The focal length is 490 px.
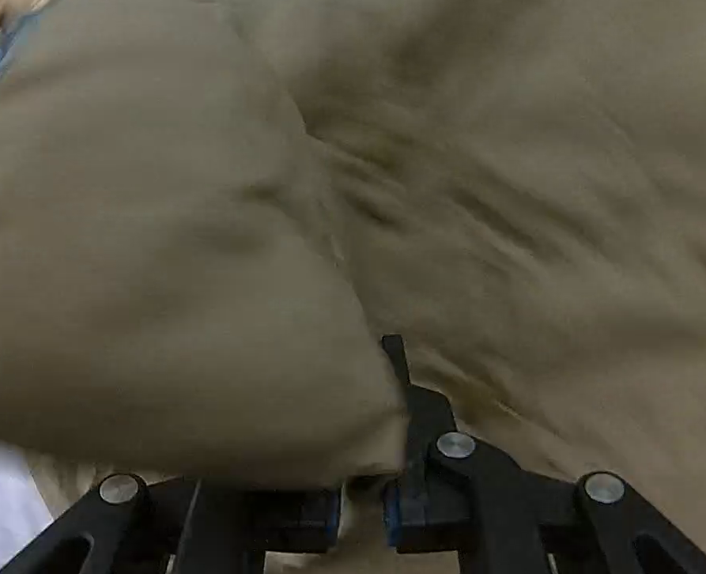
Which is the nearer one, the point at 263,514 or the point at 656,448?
the point at 263,514

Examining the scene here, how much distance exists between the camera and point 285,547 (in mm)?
71

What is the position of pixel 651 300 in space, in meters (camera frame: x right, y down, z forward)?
(0.090, 0.006, 0.128)

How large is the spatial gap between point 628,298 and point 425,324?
0.219ft

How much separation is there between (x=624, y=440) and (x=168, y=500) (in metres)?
0.123

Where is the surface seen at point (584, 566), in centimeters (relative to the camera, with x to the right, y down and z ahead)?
(3.5, 4.4, 5.9)

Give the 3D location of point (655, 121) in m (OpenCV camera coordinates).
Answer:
(0.100, -0.052, 0.131)

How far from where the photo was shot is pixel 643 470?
11.8cm

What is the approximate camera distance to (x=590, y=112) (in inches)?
5.58

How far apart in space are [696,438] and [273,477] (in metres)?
0.119

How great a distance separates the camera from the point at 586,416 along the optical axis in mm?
135

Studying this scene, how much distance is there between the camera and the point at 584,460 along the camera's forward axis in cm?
13.0

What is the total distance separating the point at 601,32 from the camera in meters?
0.138

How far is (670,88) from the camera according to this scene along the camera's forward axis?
0.127m

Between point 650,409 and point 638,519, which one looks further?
point 650,409

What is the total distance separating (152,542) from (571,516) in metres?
0.066

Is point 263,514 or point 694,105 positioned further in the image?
point 694,105

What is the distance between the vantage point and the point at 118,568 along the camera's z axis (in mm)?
54

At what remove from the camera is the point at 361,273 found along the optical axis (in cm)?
17.1

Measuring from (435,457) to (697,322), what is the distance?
99 mm
